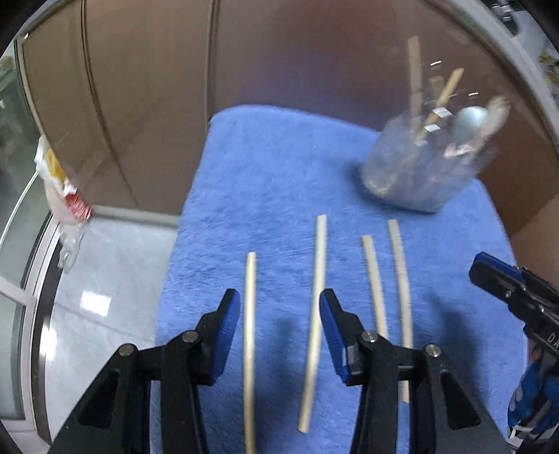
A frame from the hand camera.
**Question:** The blue fuzzy towel at (269, 173): less than 10 centimetres from camera? Write 1 for yes and 0 for no.
**Answer:** 0

**Question:** Has pixel (458, 153) got more than 40 centimetres of space between it and the camera? Write 1 for yes and 0 for no.
**Answer:** 0

**Question:** Which would the camera see as farther away: pixel (256, 115) or pixel (133, 278)?
**Answer:** Pixel (133, 278)

**Question:** Depth reading at pixel (319, 236)? Roughly is fine. Write numbers in words.
**Answer:** Twenty centimetres

**Question:** Relative to the camera, is pixel (447, 206) farther off than pixel (255, 354)? Write 1 for yes and 0 for no.
**Answer:** 1

**Question:** What distance is there between pixel (256, 115) and the blue fuzzy towel at (269, 173)? Roughly is fine. Write numbers in words.
**Answer:** Twelve centimetres

**Question:** How far into the scene is pixel (167, 309), counting from the camera? Roughly is fine. Write numbers in words.
**Answer:** Fifteen centimetres

**Question:** Now find how far pixel (255, 354) is from pixel (458, 153). Roughly is fine. Write numbers in words.
**Answer:** Twenty-seven centimetres

